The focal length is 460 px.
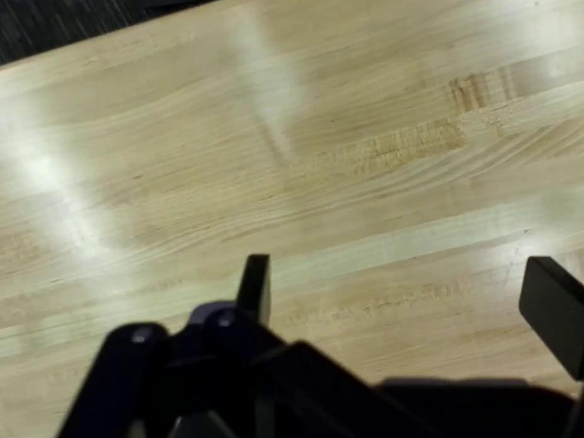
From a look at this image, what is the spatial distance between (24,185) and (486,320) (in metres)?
0.403

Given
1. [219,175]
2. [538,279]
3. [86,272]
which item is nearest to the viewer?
[538,279]

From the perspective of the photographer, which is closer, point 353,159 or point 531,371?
point 353,159

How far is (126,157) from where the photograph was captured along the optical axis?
1.248 ft

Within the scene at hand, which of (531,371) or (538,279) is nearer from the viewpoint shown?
(538,279)

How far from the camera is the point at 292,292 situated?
15.56 inches

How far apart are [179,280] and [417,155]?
224 millimetres

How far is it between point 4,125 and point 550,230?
449 millimetres

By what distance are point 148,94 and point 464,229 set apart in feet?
0.902

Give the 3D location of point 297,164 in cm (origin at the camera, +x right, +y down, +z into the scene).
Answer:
(0.4, -4.4, 37.1)

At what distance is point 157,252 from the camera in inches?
15.61

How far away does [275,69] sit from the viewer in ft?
1.170

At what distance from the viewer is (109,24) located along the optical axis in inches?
50.84

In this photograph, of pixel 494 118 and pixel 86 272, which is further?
pixel 86 272

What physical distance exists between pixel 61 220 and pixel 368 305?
0.882 ft

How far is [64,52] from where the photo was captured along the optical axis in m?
0.366

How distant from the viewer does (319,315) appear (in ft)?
1.305

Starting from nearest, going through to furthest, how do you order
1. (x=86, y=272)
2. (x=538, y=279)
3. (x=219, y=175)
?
(x=538, y=279) < (x=219, y=175) < (x=86, y=272)

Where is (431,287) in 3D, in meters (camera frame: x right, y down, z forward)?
(0.118, 0.058, 0.385)

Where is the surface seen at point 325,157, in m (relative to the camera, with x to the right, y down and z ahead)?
(0.027, -0.049, 0.368)

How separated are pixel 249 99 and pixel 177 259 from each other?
0.147 meters

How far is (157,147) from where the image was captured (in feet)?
1.235

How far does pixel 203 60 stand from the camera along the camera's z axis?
1.178 feet
